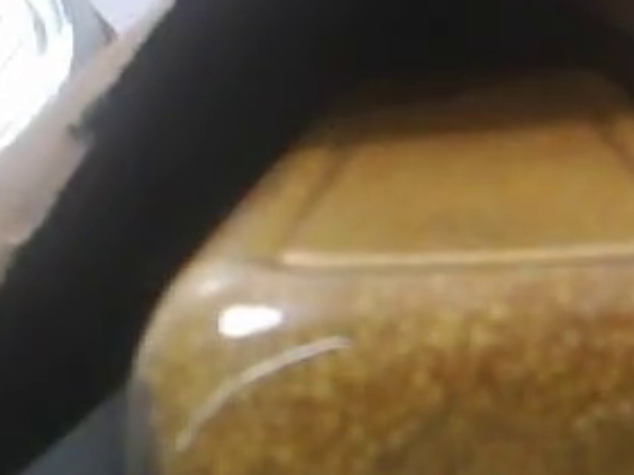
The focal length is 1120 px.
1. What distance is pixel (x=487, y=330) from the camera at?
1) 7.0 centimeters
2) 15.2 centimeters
1
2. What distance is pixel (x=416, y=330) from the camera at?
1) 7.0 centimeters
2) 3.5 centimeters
1
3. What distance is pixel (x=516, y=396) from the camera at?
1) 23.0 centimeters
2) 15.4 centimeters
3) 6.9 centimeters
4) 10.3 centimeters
3
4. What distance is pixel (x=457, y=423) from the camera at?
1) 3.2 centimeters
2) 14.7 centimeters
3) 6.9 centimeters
3
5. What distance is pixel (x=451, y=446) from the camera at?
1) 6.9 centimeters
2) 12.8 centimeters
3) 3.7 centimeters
1
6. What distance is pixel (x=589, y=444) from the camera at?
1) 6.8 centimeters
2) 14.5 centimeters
1
